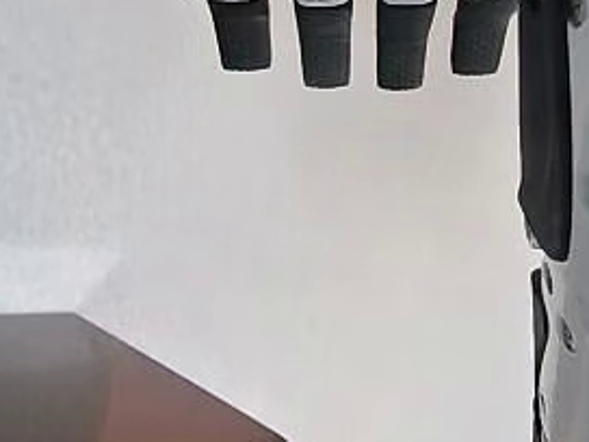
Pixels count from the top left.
The estimated depth of the surface at <475, 100> from the camera is 1358 mm.
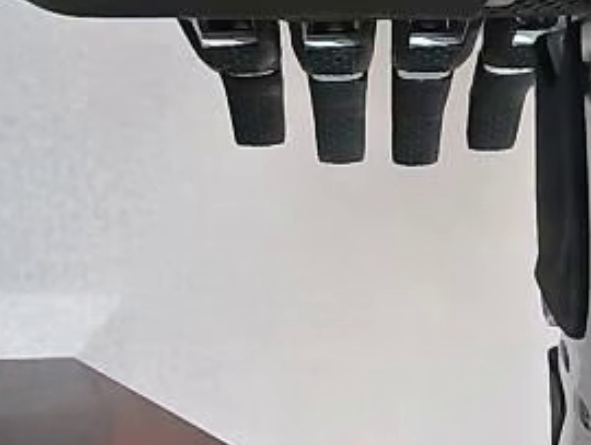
The estimated depth of the surface at <290, 316> from the camera is 1018 mm.
